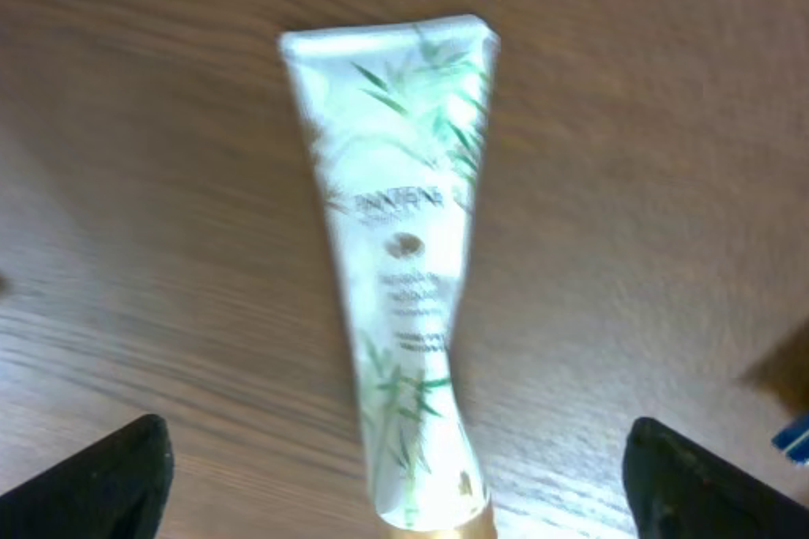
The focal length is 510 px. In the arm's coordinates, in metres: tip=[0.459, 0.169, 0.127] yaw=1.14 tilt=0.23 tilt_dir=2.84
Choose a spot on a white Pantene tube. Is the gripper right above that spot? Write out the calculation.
White Pantene tube: pixel (391, 82)
Spot straight below the gripper: (406, 275)
Error right in the picture ~ -0.007 m
Error up in the picture ~ 0.079 m
Picture right, in the arm's axes = (cos(yaw), sin(yaw)) = (cos(1.14), sin(1.14)) = (0.418, 0.909)
Picture up, in the arm's axes = (-sin(yaw), cos(yaw)) = (-0.909, 0.418)
Move = error right * picture right + error up * picture up = -0.007 * (0.418, 0.909) + 0.079 * (-0.909, 0.418) = (-0.075, 0.027) m
New position = tip + move = (0.459, 0.169) + (-0.075, 0.027) = (0.384, 0.196) m
Length of the move = sqrt((-0.075)**2 + 0.027**2) = 0.080 m
Lined up (within 0.02 m)? 0.080 >= 0.02, so no
